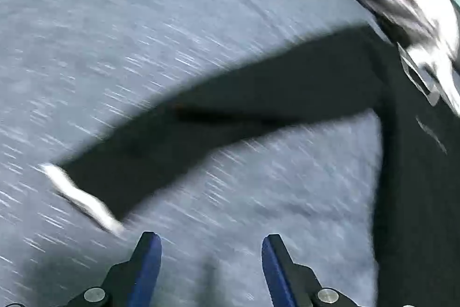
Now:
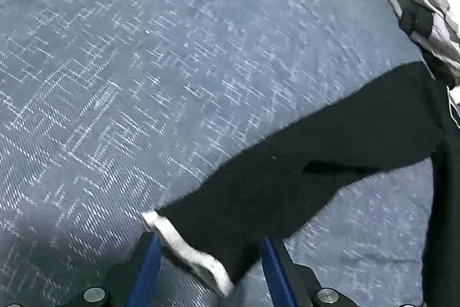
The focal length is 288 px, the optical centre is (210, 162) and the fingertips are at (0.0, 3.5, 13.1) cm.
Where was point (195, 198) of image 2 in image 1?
[94, 154]
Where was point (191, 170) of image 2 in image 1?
[93, 132]
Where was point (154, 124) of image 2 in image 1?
[63, 99]
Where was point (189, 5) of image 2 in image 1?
out of view
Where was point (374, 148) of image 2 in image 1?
[291, 103]
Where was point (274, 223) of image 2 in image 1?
[168, 173]
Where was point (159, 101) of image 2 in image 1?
[67, 81]
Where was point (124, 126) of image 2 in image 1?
[39, 104]
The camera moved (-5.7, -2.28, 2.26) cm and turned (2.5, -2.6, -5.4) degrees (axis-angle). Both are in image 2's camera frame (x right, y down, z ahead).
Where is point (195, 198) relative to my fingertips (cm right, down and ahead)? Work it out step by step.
Same point in image 1: (94, 154)
Lens distortion: too large to triangulate
Estimated depth ≈ 14.6 cm
Right of the camera = (x − centre x) × depth ÷ focal length = (195 − 210) × 14.6 ÷ 288 = -0.8 cm
Down from the camera = (y − centre y) × depth ÷ focal length = (198 − 162) × 14.6 ÷ 288 = 1.8 cm
Offset = (right, down, depth) − fingertips = (-0.8, 1.8, 14.6) − (0.0, 3.5, 13.1) = (-0.8, -1.7, 1.5) cm
If I closed now, would that point be between the fingertips? no
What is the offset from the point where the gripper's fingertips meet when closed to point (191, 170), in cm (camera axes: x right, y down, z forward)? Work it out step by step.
Same point in image 1: (93, 132)
Lens distortion: too large to triangulate
Estimated depth ≈ 15.9 cm
Right of the camera = (x − centre x) × depth ÷ focal length = (191 − 210) × 15.9 ÷ 288 = -1.0 cm
Down from the camera = (y − centre y) × depth ÷ focal length = (170 − 162) × 15.9 ÷ 288 = 0.4 cm
Offset = (right, down, depth) − fingertips = (-1.0, 0.4, 15.9) − (0.0, 3.5, 13.1) = (-1.0, -3.1, 2.8) cm
If I closed now, would that point be between the fingertips? no
